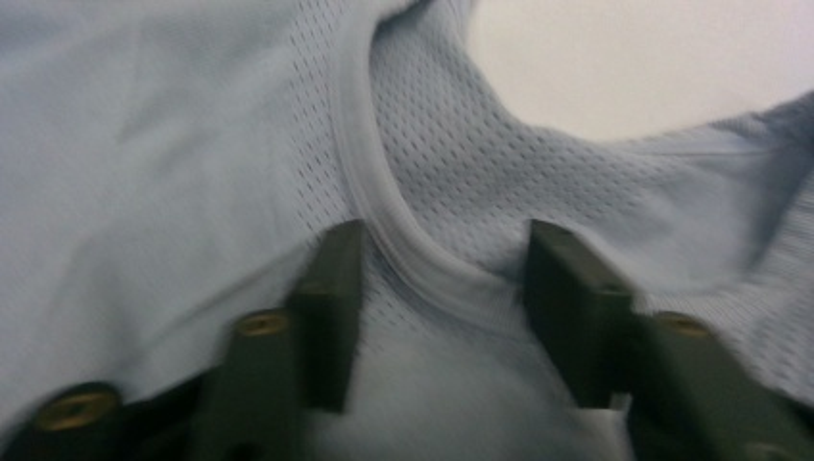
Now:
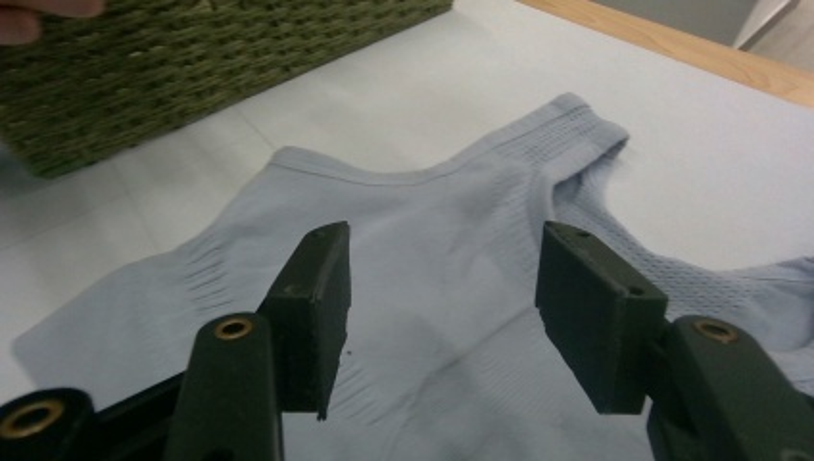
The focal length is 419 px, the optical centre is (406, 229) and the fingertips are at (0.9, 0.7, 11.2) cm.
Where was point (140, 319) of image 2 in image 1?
out of view
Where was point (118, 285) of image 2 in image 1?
out of view
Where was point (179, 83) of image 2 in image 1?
out of view
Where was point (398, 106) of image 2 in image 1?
out of view
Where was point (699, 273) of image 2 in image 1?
[588, 151]
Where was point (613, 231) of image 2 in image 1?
[463, 79]
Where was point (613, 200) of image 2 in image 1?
[480, 24]
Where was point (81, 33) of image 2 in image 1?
out of view
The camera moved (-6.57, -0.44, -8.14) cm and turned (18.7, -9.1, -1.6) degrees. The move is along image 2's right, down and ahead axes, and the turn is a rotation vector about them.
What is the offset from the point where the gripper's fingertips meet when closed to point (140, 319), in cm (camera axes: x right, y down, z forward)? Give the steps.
Match in image 1: out of view, so can't triangulate
Depth by eye ≈ 19.9 cm
Right of the camera ≈ -12.8 cm
Down from the camera ≈ 4.3 cm
Offset = (right, down, depth) − fingertips = (-12.8, 4.3, 19.9) − (0.9, 0.7, 11.2) = (-13.7, 3.6, 8.7) cm
Between the fingers? no
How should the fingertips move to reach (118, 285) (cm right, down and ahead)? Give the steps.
Match in image 1: out of view, so can't triangulate
Depth by eye ≈ 21.0 cm
Right of the camera ≈ -14.6 cm
Down from the camera ≈ 2.8 cm
Offset = (right, down, depth) − fingertips = (-14.6, 2.8, 21.0) − (0.9, 0.7, 11.2) = (-15.5, 2.1, 9.8) cm
Between the fingers? no
